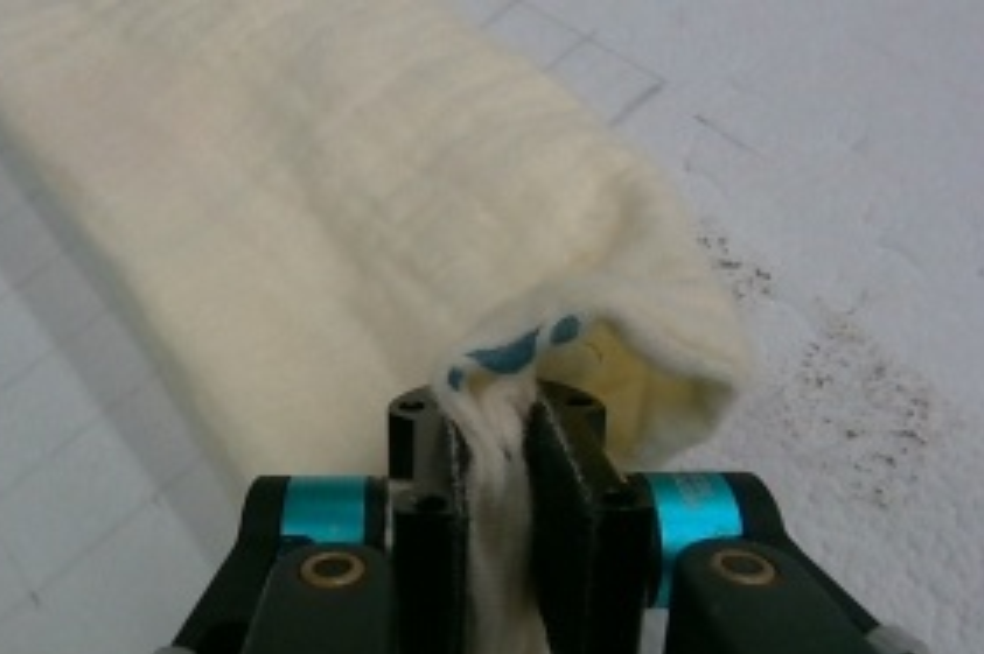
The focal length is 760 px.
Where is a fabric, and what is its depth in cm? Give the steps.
Location: (369, 218)
Endpoints: (180, 393), (572, 99)
Apparent span = √((572 - 180)² + (393 - 99)²) = 490 px
Physical span ≈ 8.5 cm
Depth = focal length · physical span / apparent span = 760 · 8.5 / 490 = 13.2 cm
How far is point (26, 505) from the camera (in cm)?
12.7
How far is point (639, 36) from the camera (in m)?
0.148
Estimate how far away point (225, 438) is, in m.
0.119
